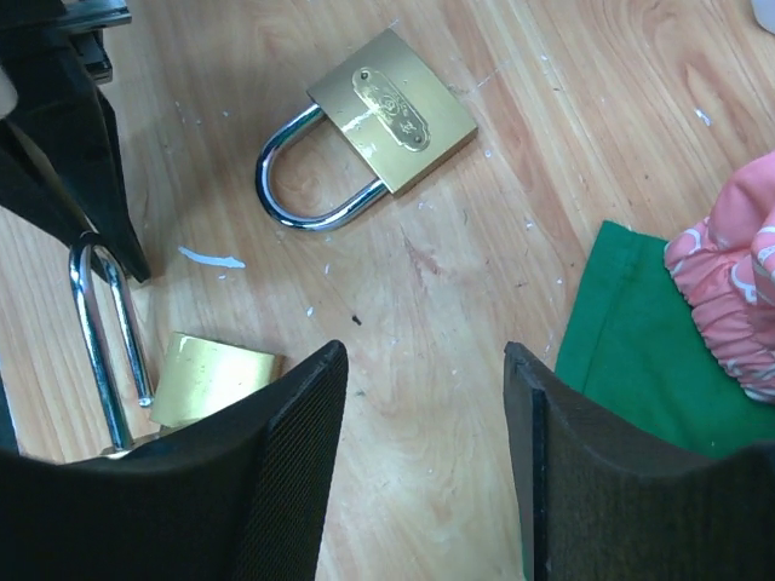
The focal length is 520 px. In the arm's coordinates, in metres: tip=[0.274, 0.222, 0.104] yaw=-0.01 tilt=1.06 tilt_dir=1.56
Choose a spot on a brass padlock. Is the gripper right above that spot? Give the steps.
Brass padlock: pixel (382, 96)
Spot straight below the gripper: (433, 368)
Offset right in the picture ≈ -0.023 m
Offset up in the picture ≈ 0.121 m
Picture right, in the arm's axes = (cos(yaw), sin(yaw)) = (cos(-0.01), sin(-0.01)) = (1.000, -0.010)
Picture up, in the arm's axes = (-sin(yaw), cos(yaw)) = (0.010, 1.000)
Move = offset right · picture right + offset up · picture up = -0.023 · (1.000, -0.010) + 0.121 · (0.010, 1.000) = (-0.022, 0.121) m
Target = tip + move = (0.274, 0.222) + (-0.022, 0.121) = (0.252, 0.343) m
Length of the move = √((-0.022)² + 0.121²) = 0.123 m
Lined up (within 0.02 m)? 0.123 ≥ 0.02, so no
